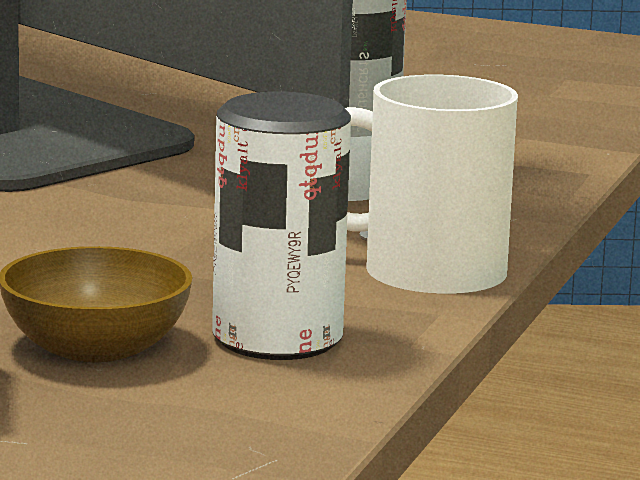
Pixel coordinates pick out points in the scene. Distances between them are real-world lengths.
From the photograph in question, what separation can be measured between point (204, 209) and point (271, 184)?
0.27 m

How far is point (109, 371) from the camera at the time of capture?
3.829 feet

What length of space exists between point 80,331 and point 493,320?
23.3 centimetres

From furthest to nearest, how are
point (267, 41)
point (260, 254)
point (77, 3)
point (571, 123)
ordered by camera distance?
1. point (571, 123)
2. point (77, 3)
3. point (267, 41)
4. point (260, 254)

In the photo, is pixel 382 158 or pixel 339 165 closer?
pixel 339 165

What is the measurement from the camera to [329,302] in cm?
118.8

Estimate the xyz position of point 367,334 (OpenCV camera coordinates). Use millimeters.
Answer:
(24, 48, 1228)

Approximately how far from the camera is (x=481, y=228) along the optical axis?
50.66 inches

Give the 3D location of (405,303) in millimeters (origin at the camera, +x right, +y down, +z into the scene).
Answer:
(45, 34, 1275)

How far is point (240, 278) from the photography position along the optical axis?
3.863 ft

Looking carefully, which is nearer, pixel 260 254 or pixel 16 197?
pixel 260 254

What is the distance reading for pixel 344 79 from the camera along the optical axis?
52.23 inches

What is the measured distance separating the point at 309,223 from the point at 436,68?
0.62m

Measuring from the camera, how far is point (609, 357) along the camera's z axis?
12.238 ft

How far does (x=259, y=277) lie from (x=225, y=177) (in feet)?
0.17

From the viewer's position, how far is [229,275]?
1.18 meters

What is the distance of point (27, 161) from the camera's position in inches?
57.87
